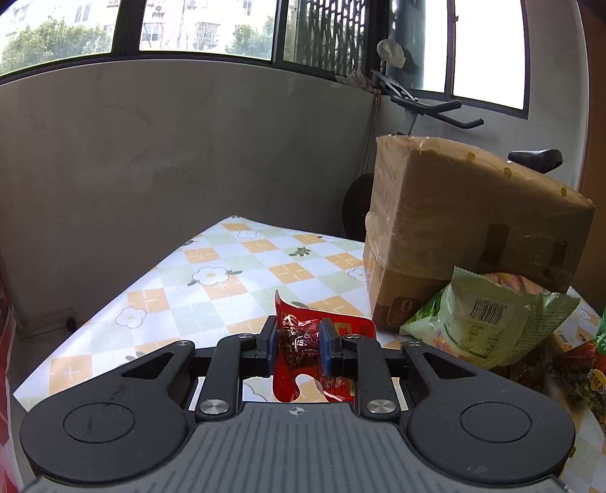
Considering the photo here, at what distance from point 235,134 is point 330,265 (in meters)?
0.884

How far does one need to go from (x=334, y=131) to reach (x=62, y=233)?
56.24 inches

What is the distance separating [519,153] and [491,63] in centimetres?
79.2

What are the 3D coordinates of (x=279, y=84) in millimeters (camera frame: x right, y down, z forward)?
(-103, -790, 1152)

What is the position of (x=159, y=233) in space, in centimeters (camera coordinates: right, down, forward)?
(-58.1, -8.1, 105.7)

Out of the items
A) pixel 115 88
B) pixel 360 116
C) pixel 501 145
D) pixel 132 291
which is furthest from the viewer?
pixel 360 116

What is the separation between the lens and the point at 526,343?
7.13 inches

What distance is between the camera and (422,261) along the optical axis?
0.930 feet

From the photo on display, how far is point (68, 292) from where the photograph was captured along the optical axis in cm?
85.8

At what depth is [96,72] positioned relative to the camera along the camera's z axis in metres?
0.642

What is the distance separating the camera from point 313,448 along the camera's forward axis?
0.047m

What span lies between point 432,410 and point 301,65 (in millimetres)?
1671

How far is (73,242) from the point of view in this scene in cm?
82.2

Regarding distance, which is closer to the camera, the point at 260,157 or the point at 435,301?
the point at 435,301

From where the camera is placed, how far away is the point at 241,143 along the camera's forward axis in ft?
3.774

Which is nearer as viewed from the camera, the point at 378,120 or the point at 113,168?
the point at 113,168

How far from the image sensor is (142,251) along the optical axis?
1.034m
